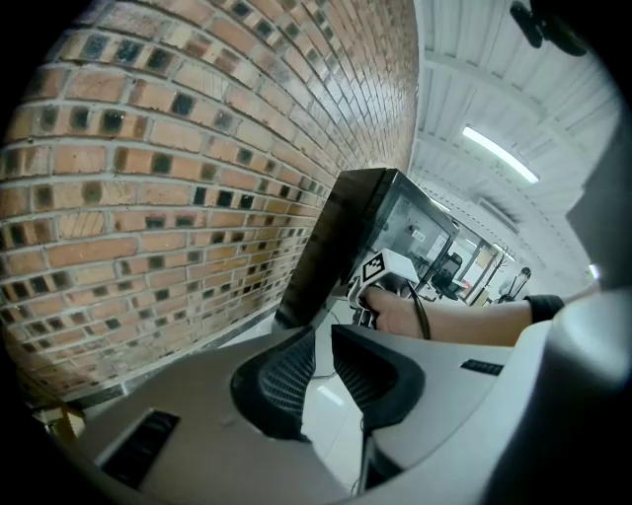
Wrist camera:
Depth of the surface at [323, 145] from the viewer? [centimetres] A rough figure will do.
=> From where the picture was taken, the surface at [323, 145] is about 54 cm away.
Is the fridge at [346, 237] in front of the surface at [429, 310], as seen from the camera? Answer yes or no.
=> no
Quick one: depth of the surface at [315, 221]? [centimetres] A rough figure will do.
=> The camera is separated from the surface at [315, 221] by 86 cm.
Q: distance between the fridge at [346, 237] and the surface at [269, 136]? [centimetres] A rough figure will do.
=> The real-world distance between the fridge at [346, 237] and the surface at [269, 136] is approximately 36 cm.
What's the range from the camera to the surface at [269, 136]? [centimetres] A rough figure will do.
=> The photo places the surface at [269, 136] at a depth of 35 cm.
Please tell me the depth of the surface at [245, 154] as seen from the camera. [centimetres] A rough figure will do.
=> The depth of the surface at [245, 154] is 33 cm.
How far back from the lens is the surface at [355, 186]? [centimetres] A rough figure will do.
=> The surface at [355, 186] sits 45 cm from the camera.
